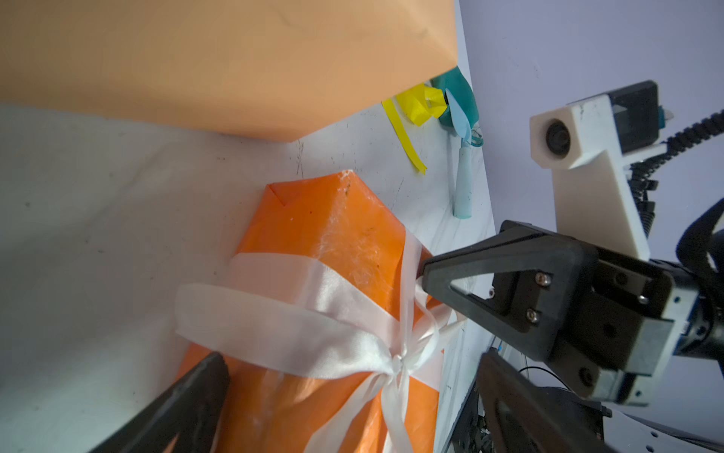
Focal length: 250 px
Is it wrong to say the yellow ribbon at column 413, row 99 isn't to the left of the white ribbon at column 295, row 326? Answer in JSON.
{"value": "no"}
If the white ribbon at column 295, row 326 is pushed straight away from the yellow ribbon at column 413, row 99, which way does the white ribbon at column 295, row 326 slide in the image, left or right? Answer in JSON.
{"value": "left"}
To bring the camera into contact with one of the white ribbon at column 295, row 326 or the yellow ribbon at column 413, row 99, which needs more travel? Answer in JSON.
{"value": "the yellow ribbon"}
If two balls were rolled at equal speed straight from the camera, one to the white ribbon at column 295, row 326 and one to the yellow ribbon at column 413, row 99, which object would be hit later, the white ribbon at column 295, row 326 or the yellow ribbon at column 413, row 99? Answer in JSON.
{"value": "the yellow ribbon"}
